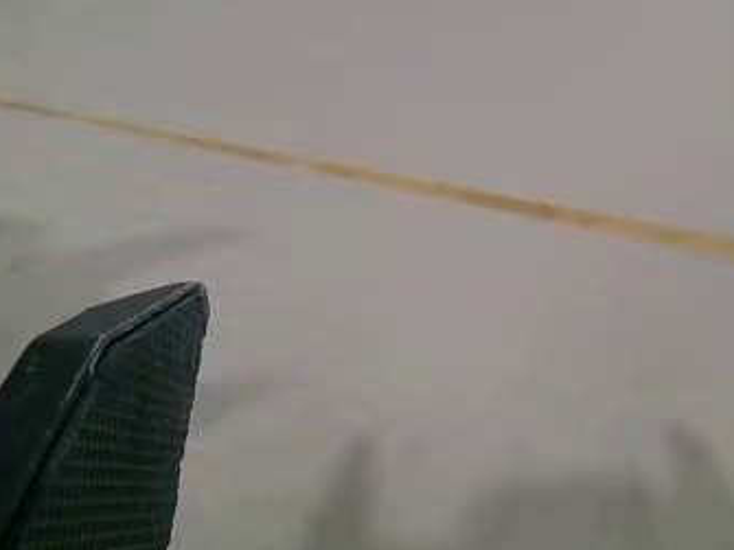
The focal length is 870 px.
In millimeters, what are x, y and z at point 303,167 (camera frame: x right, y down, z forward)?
(-25, -43, 347)

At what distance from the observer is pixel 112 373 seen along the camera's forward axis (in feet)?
0.254

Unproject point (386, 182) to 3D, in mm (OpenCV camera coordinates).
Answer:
(8, -35, 328)

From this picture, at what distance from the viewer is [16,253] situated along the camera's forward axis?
32.9 centimetres

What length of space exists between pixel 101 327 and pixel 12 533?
25 millimetres

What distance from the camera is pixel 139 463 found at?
0.271 feet

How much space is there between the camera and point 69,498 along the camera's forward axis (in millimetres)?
68

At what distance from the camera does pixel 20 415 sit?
0.231 ft

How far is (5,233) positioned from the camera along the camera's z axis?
34.1 centimetres

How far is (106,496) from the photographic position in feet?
0.246

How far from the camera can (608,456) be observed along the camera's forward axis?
20.3 centimetres

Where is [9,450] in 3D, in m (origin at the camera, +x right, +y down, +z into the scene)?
(-0.027, 0.013, 0.068)

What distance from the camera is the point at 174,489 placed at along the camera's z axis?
0.095 meters
